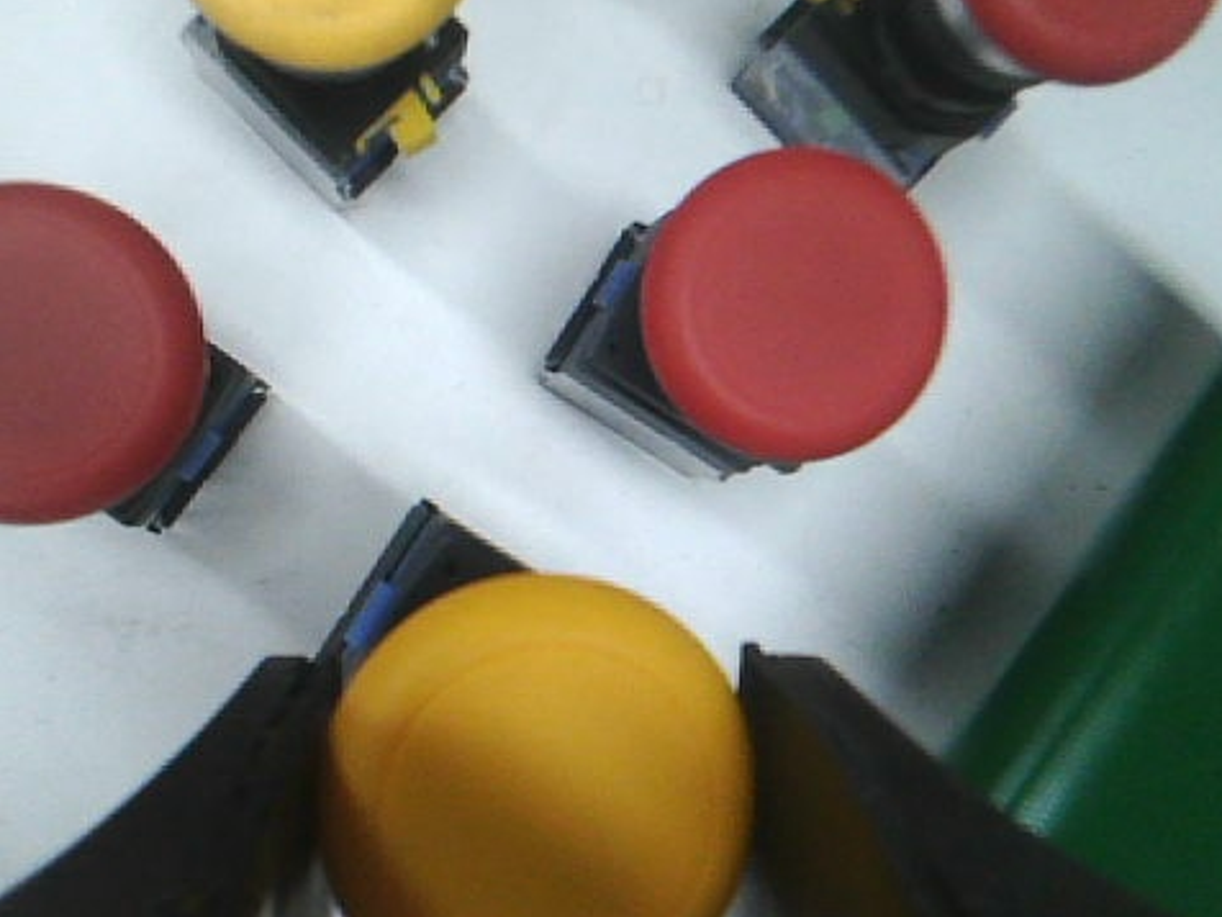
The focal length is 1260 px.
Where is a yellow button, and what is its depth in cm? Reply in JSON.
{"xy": [532, 779], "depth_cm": 10.8}
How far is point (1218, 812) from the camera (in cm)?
16.4
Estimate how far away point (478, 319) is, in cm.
22.2
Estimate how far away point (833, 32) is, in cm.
19.4
